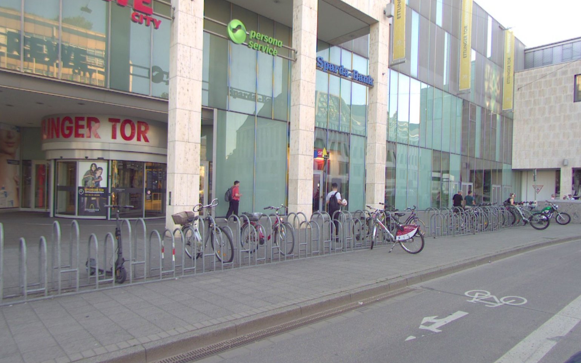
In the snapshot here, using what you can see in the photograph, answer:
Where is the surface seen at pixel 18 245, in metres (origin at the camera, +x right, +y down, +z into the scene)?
(-6.31, 1.43, 8.18)

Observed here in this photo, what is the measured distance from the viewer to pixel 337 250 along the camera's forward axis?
892 centimetres

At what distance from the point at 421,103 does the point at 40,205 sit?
24995 millimetres

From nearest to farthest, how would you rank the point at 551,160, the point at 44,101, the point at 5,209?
the point at 44,101 < the point at 5,209 < the point at 551,160

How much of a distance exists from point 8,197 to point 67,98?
8.83 meters

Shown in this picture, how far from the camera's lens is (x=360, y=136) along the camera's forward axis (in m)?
22.4

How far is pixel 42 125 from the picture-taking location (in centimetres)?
1512

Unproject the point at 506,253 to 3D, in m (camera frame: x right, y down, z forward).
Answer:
(5.27, 1.70, 9.62)

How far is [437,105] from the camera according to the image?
29.0 meters

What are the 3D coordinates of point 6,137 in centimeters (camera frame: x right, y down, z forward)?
(-1382, -209, 1723)

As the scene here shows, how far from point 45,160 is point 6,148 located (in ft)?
5.67

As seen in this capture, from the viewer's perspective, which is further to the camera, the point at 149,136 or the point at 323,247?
the point at 149,136

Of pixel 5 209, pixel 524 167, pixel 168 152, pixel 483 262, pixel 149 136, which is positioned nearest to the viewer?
pixel 483 262

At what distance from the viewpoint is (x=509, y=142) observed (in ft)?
136

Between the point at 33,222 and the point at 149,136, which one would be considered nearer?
the point at 33,222

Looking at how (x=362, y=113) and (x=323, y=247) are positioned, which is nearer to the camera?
(x=323, y=247)

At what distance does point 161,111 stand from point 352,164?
37.8 ft

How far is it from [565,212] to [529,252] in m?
14.3

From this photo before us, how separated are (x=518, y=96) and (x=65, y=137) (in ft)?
140

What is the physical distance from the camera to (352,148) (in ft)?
71.9

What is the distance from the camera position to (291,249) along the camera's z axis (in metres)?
9.40

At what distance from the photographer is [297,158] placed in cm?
1426

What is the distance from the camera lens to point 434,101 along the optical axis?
94.5 feet
